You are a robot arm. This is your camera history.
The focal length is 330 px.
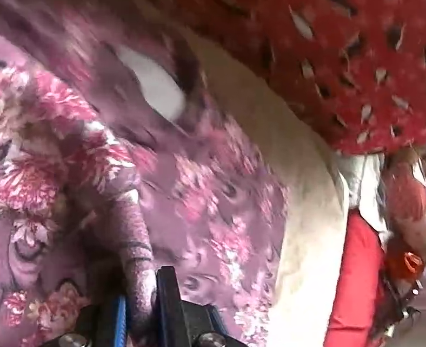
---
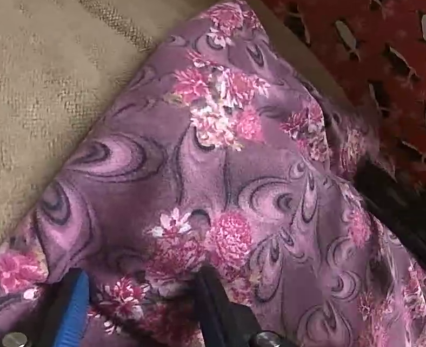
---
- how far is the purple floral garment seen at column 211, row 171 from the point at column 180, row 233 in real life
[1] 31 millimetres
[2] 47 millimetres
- [1]
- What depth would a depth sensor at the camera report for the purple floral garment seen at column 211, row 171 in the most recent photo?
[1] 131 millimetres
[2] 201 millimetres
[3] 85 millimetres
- [1]
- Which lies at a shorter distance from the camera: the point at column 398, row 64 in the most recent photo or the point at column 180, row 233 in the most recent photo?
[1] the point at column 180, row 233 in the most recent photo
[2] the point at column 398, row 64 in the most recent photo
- [1]
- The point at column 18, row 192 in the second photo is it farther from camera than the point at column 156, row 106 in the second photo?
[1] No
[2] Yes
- [1]
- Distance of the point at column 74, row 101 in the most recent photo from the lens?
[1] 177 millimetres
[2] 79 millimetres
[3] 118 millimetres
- [3]
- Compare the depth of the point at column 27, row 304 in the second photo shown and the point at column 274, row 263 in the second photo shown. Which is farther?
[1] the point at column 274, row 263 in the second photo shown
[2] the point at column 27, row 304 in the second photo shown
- [1]
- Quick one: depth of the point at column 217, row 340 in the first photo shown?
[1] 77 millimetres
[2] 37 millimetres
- [1]
